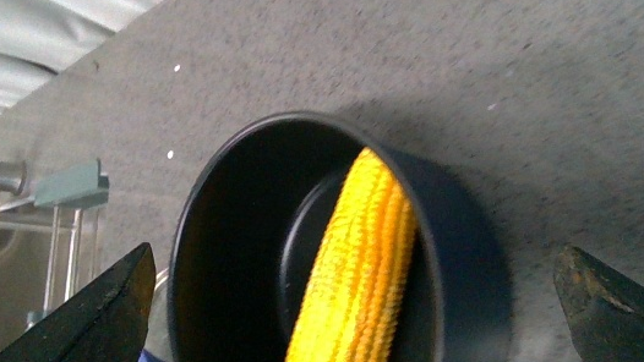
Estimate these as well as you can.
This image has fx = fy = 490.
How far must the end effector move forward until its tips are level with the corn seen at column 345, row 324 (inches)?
3.3

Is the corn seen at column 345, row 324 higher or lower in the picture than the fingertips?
lower

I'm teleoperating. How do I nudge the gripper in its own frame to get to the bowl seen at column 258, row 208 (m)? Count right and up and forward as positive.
-0.037, -0.120, 0.173

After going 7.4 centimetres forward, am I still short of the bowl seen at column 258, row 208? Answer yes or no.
yes

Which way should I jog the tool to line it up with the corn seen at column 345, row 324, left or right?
right

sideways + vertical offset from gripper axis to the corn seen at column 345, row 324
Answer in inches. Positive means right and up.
0.5, -4.8

